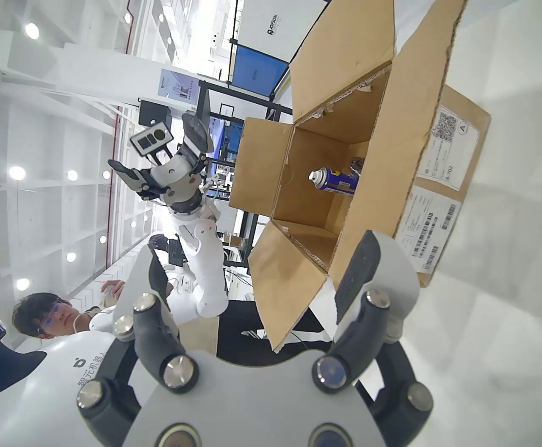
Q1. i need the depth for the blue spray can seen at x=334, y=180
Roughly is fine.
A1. 0.39 metres

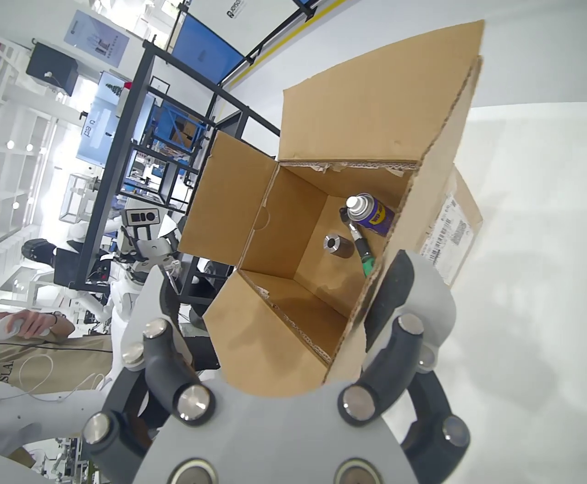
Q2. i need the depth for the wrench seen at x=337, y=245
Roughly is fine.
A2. 0.39 metres

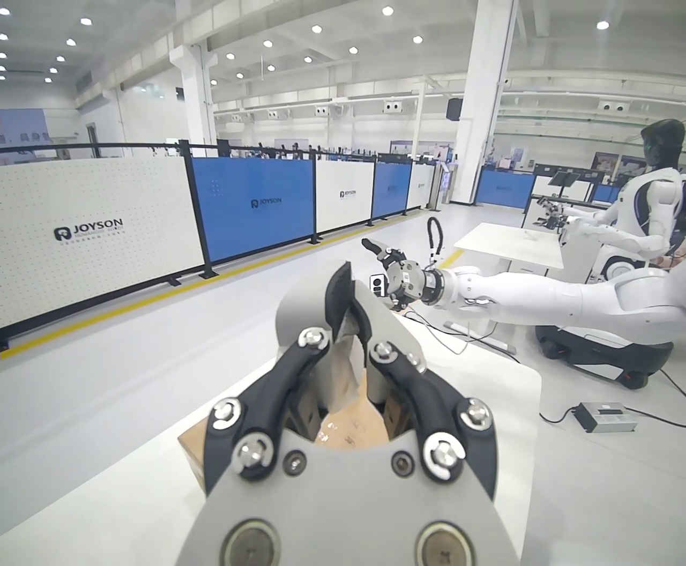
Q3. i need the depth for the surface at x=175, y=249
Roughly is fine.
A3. 2.10 metres

